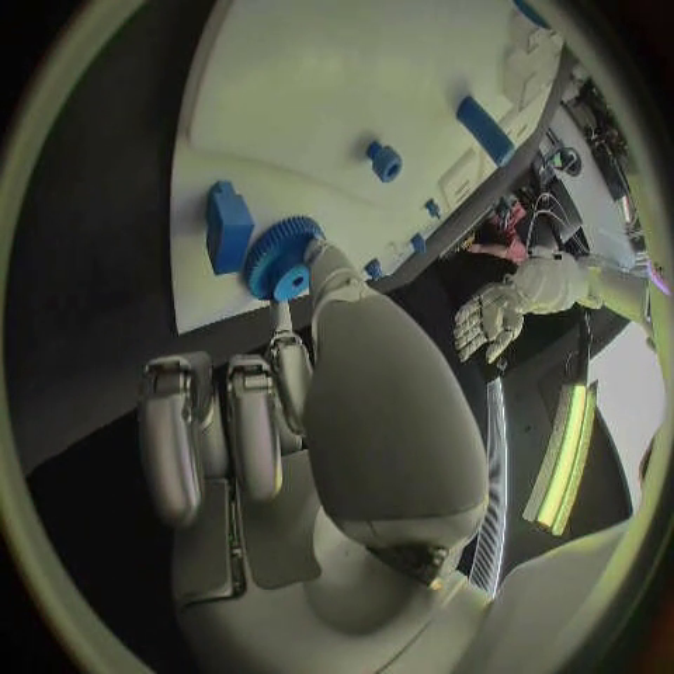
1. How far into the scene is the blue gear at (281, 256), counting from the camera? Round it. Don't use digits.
Eleven centimetres.
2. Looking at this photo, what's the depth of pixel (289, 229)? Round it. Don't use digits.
Ten centimetres.
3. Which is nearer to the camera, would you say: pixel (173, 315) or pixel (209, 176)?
Pixel (209, 176).
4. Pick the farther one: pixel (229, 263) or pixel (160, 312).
Pixel (160, 312).
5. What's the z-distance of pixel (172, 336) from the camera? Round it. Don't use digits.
Twelve centimetres.
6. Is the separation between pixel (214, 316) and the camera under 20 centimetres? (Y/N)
Y.
